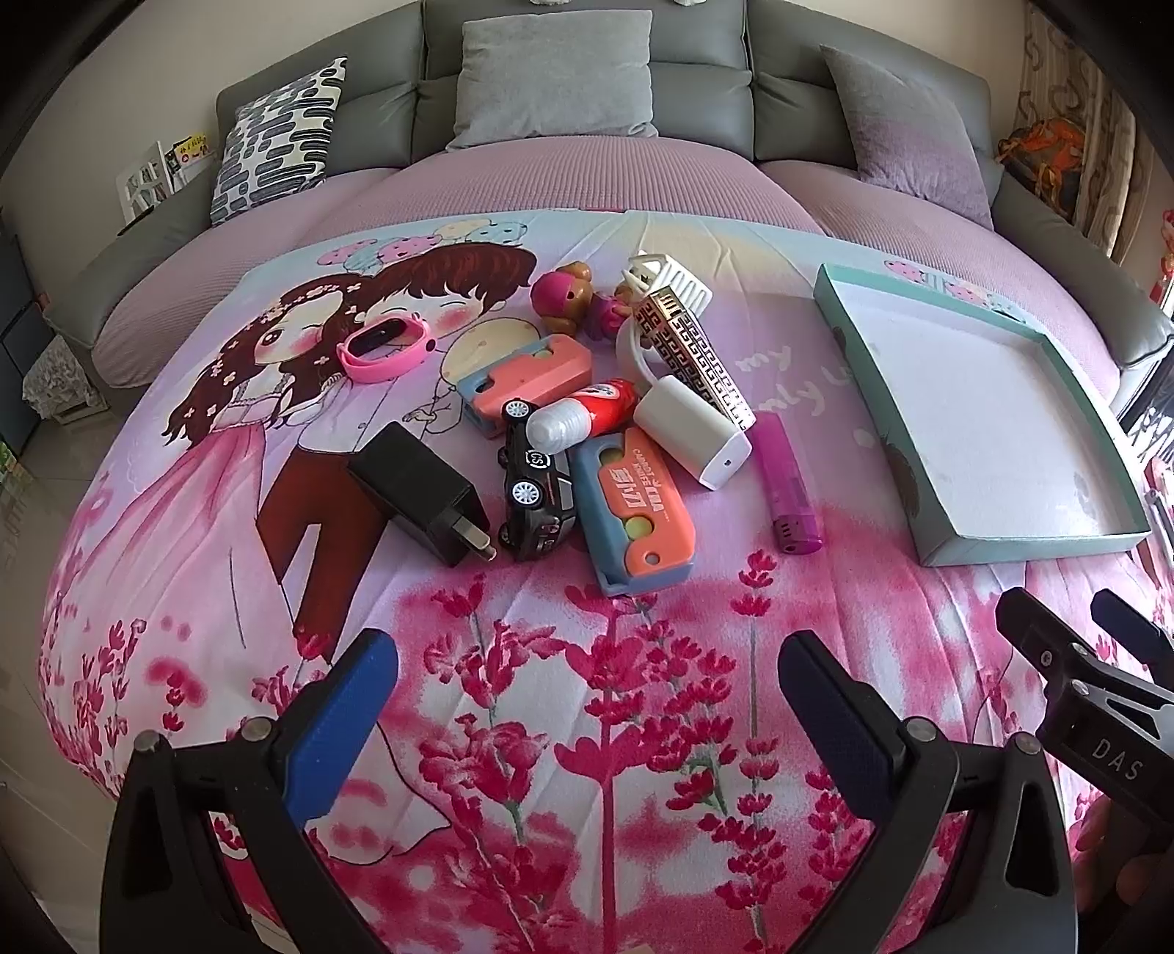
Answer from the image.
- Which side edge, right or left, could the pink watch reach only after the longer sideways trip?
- right
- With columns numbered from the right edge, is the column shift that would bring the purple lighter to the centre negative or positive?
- positive
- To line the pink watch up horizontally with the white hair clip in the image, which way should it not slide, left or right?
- left
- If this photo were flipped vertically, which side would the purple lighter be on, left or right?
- right
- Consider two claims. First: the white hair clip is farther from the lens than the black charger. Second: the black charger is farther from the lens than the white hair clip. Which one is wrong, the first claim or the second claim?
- the second claim
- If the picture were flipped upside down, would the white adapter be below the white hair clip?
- no
